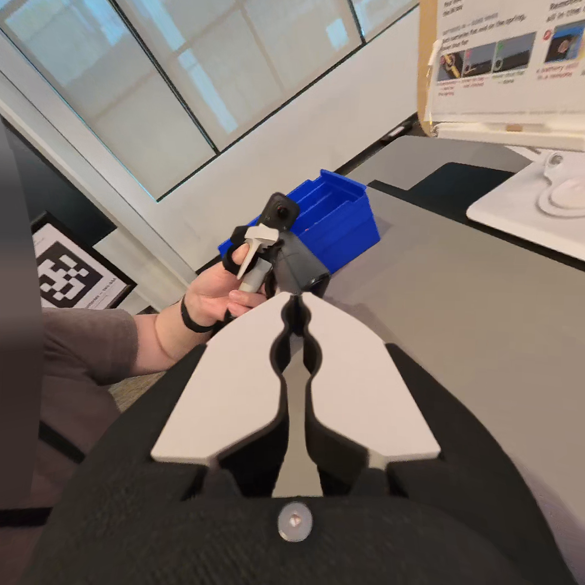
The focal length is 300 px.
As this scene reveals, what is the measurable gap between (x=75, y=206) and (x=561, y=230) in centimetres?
160.9

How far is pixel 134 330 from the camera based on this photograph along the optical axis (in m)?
0.500

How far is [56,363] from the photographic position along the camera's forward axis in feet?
1.314

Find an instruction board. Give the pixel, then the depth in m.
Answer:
(543, 30), 0.255 m

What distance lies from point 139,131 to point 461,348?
9.849ft

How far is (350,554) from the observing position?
4.3 centimetres

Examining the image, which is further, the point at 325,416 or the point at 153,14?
the point at 153,14

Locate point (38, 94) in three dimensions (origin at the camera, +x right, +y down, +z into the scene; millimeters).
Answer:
(-1807, -1395, 2303)

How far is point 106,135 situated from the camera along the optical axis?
2.547 meters

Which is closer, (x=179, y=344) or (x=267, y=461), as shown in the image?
(x=267, y=461)

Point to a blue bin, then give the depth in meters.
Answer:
[333,221], 0.483 meters

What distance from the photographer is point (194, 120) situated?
8.658ft

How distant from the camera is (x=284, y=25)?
252.5 cm

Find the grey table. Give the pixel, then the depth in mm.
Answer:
(485, 341), 303 mm

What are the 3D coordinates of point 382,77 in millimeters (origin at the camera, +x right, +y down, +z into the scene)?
(797, -1875, 2774)

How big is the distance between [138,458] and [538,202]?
0.508m

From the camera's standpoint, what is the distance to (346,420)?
69 millimetres

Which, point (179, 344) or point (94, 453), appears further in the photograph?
point (179, 344)

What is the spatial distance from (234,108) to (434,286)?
2.831 metres

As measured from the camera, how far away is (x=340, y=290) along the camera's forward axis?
1.626ft
